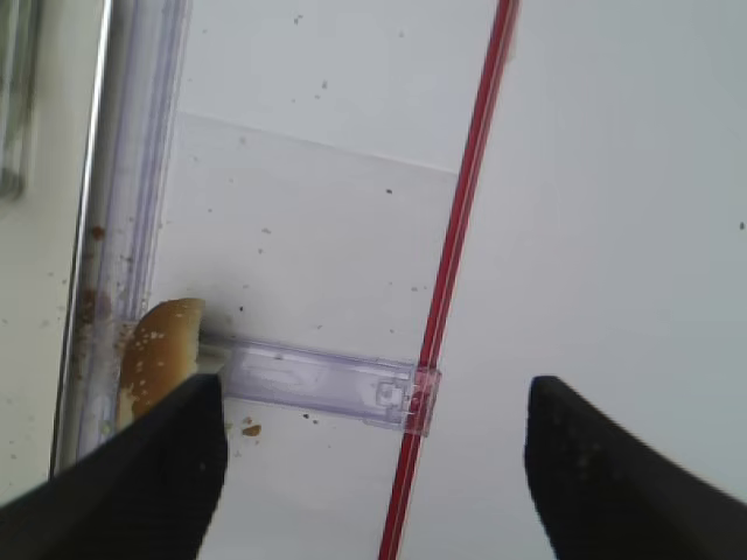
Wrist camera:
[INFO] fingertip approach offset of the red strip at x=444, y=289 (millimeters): 187
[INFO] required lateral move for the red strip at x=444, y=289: right
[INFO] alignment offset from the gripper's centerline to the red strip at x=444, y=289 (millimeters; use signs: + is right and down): [39, 55]
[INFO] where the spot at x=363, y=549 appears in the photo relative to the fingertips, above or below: below
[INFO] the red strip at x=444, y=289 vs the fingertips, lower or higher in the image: higher
